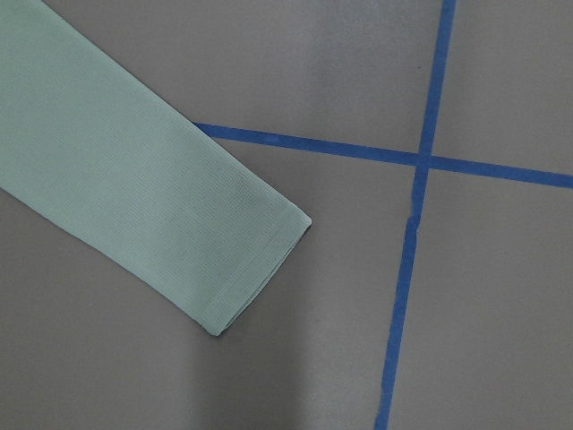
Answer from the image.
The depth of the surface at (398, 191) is 32.7 cm.
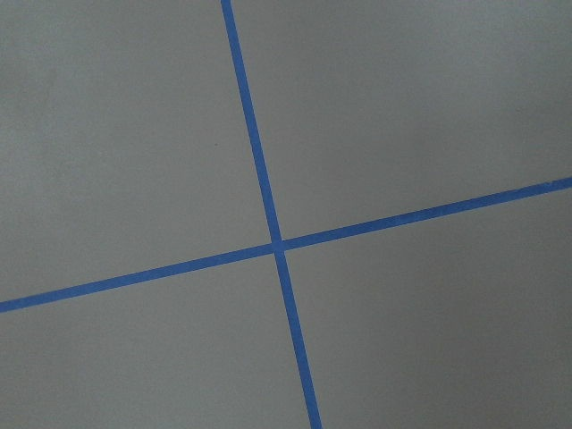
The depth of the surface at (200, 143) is 41.1 cm.
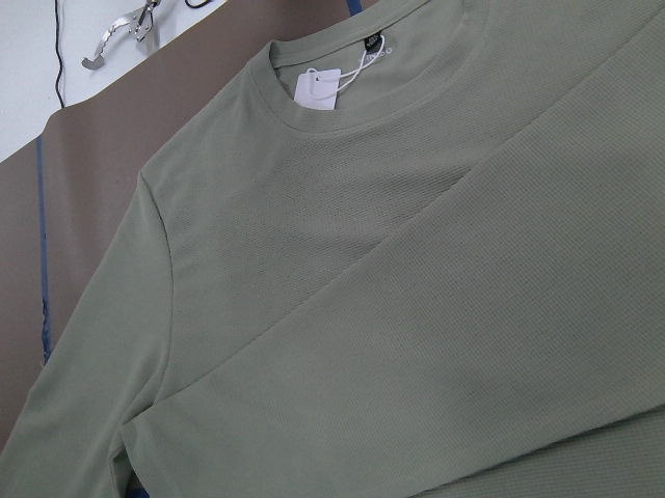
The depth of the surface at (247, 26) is 42.6 cm.
